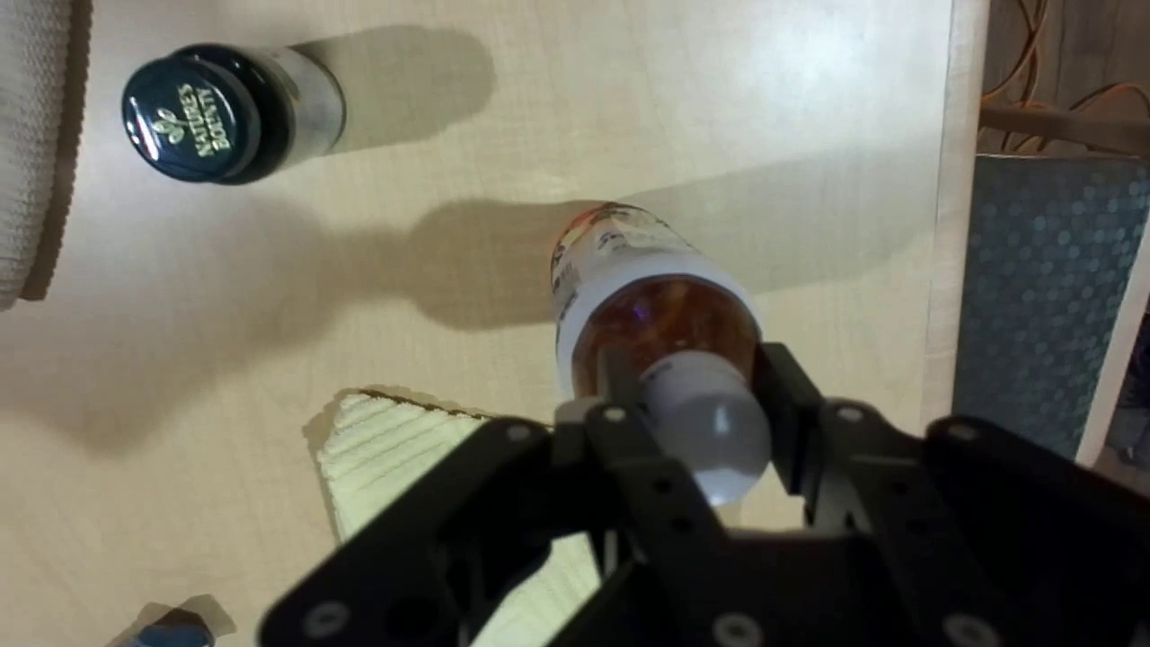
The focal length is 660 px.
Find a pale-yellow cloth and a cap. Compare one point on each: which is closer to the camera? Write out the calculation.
Pale-yellow cloth: at (393, 437), depth ≈ 35.6 cm
Cap: at (190, 110), depth ≈ 21.5 cm
Comparison: 21.5 < 35.6
Closer: cap
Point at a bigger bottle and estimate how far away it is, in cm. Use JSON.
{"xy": [644, 297], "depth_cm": 19.3}
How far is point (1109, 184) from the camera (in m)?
0.690
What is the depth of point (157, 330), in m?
0.355
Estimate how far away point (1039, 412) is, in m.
0.770
